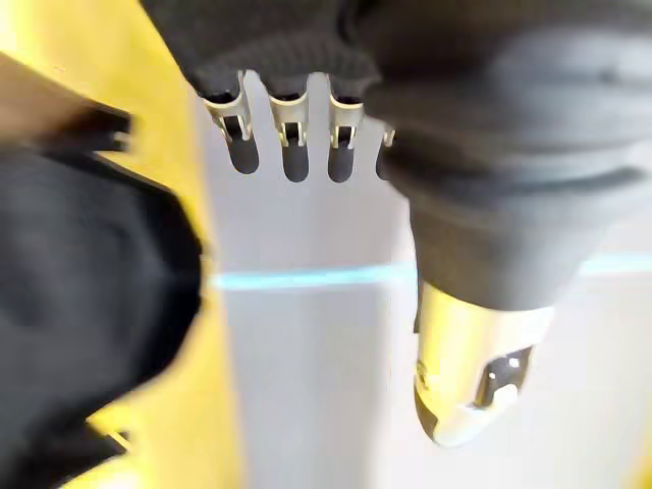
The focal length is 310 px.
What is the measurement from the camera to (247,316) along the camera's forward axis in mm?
644

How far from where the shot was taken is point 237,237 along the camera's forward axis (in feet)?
1.964

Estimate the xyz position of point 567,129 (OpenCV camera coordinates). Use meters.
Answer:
(0.035, -0.018, 0.046)

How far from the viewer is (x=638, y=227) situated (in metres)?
0.628

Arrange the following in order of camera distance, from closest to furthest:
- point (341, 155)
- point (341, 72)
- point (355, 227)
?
point (341, 72) < point (341, 155) < point (355, 227)

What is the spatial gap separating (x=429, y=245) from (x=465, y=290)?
0.040 ft

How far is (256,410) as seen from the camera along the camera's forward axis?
2.317 feet

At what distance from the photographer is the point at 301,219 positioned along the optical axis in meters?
0.598

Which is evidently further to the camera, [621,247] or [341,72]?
[621,247]

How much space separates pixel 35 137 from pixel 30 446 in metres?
0.210

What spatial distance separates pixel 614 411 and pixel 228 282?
968 millimetres

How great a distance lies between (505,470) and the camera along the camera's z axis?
2.570 feet

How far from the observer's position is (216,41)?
7.0 centimetres

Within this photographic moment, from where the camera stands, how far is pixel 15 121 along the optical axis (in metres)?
0.163

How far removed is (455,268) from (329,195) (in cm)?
53.9

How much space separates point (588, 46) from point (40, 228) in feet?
0.918

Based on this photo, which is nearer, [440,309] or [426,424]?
[440,309]

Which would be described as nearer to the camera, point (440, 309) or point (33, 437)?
point (440, 309)

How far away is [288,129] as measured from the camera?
152 millimetres

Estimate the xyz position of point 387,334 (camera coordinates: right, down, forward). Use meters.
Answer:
(0.115, 0.178, 0.674)

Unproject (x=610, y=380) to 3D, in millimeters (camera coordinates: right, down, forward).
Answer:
(651, 300, 724)

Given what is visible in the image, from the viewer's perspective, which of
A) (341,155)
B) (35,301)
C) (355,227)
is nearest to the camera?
(341,155)

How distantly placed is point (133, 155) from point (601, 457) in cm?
117.3
